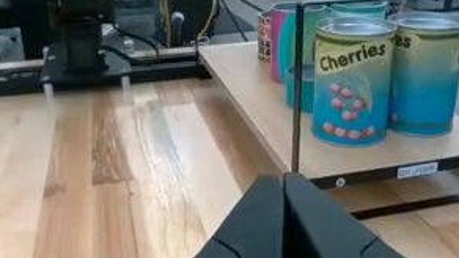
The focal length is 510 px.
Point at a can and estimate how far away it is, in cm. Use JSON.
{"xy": [354, 44], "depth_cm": 41.0}
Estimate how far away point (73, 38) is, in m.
0.712
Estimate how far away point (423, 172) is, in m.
0.413
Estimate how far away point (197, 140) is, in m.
0.566
